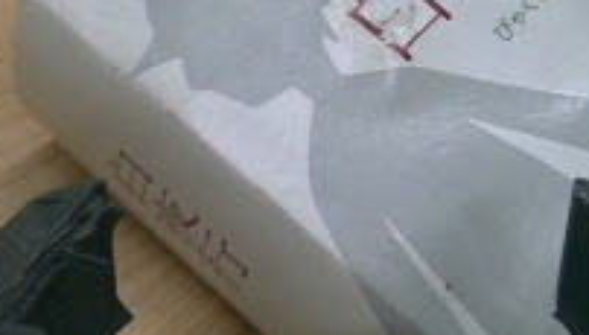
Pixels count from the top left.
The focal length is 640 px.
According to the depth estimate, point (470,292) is 10 centimetres from the camera.
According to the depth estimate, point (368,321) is 11 centimetres from the camera.
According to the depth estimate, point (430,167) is 12 centimetres from the camera.
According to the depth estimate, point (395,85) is 13 centimetres from the camera.
